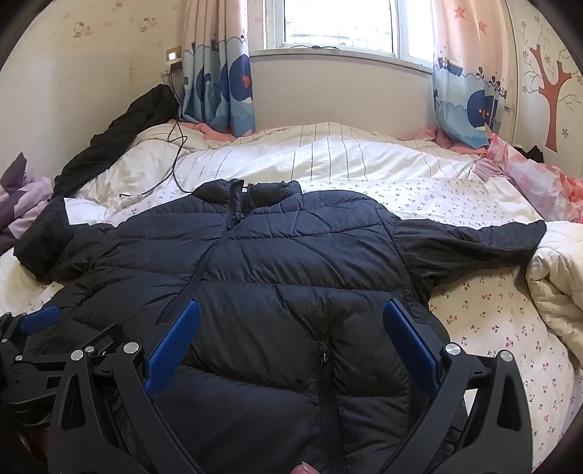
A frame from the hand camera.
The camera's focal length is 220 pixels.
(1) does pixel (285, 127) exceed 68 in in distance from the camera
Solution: No
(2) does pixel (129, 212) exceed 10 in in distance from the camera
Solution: Yes
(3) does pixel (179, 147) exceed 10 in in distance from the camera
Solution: Yes
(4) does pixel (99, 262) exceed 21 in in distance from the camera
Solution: No
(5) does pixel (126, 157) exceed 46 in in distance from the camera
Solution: No
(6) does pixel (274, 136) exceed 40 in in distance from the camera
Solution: No
